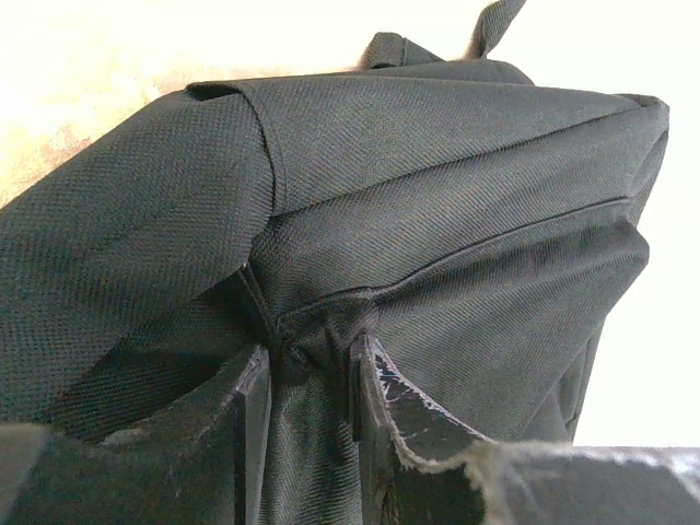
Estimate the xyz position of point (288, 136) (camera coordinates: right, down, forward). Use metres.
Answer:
(-0.014, -0.029, 0.109)

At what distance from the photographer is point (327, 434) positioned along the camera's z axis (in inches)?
5.14

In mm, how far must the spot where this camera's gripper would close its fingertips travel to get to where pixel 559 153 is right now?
110

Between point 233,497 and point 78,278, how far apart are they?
0.166 feet

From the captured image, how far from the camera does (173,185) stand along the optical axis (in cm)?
9.8

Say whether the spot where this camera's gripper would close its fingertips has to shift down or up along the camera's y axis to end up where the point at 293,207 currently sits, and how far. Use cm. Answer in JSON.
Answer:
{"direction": "up", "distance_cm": 4.0}

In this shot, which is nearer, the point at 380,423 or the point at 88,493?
the point at 88,493

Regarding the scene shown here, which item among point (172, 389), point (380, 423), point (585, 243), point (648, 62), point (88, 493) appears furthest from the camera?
point (648, 62)

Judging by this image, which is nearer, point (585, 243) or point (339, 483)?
point (339, 483)

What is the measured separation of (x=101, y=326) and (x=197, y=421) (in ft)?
0.106

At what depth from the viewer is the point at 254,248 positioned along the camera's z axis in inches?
4.51

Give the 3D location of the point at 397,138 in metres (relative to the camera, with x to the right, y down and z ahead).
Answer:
(0.013, -0.034, 0.128)

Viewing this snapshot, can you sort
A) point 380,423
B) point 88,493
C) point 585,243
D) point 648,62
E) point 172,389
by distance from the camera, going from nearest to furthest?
point 88,493 < point 380,423 < point 172,389 < point 585,243 < point 648,62

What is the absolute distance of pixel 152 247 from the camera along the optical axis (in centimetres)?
9.6

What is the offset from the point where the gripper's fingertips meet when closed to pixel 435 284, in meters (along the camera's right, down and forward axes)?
(0.038, -0.019, 0.007)

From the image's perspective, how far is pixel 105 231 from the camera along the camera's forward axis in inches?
3.61

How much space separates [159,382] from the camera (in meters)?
0.111

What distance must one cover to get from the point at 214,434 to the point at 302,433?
57 mm

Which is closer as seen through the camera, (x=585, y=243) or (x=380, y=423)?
(x=380, y=423)

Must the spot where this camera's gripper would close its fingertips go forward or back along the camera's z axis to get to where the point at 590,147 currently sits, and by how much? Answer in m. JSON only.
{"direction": "forward", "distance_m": 0.031}

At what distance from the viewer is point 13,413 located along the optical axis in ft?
0.295

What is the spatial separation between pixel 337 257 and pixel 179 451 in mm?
75

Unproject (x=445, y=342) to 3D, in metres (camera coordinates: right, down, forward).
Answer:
(0.033, 0.028, 0.164)

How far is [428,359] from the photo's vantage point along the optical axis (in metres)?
0.162

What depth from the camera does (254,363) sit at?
0.372 ft

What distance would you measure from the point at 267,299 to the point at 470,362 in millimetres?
92

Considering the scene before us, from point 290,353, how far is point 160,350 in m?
0.033
